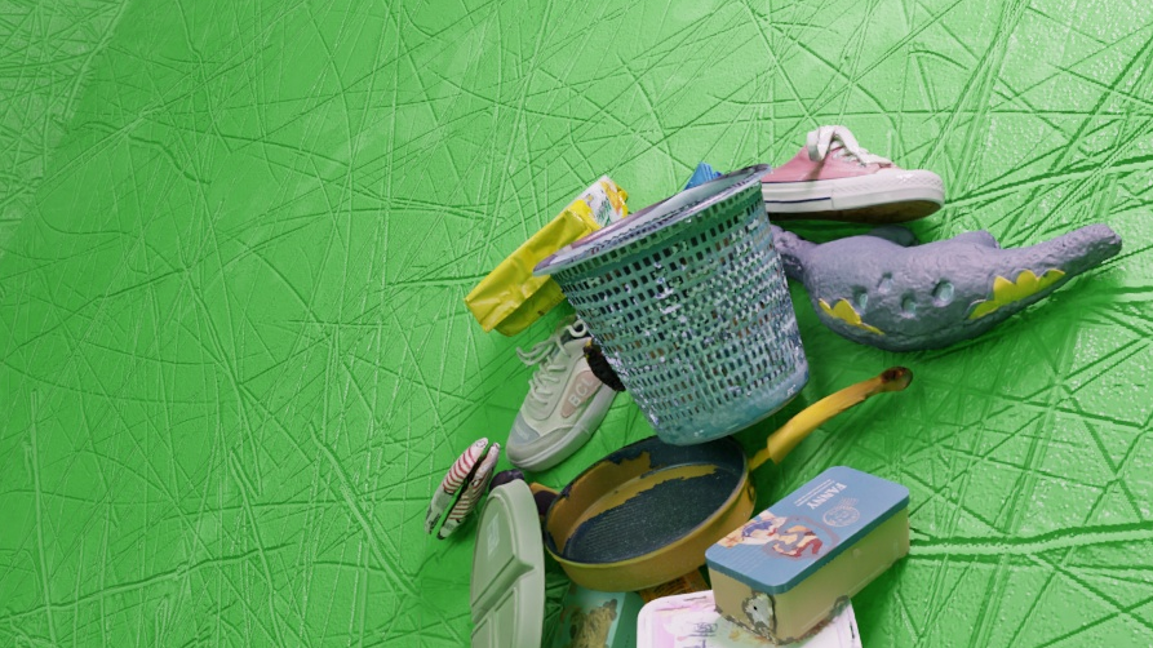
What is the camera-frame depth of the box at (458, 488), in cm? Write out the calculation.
Edge pixels: (490, 441), (431, 534)
Physical span parallel to the image plane ≈ 11.8 cm
Span in the image = √((490 - 431)² + (534 - 441)²) = 110 px
Focal length ≈ 1180 px
Distance from the camera = focal length × physical span / span in the image = 1180 × 11.8 / 110 = 126.6 cm
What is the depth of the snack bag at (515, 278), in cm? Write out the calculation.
Edge pixels: (477, 322), (626, 193)
Physical span parallel to the image plane ≈ 20.9 cm
Span in the image = √((626 - 477)² + (322 - 193)²) = 197 px
Distance from the camera = focal length × physical span / span in the image = 1180 × 20.9 / 197 = 125.2 cm
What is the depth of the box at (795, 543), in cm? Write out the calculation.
Edge pixels: (722, 614), (908, 491)
Physical span parallel to the image plane ≈ 17.9 cm
Span in the image = √((908 - 722)² + (614 - 491)²) = 223 px
Distance from the camera = focal length × physical span / span in the image = 1180 × 17.9 / 223 = 94.7 cm
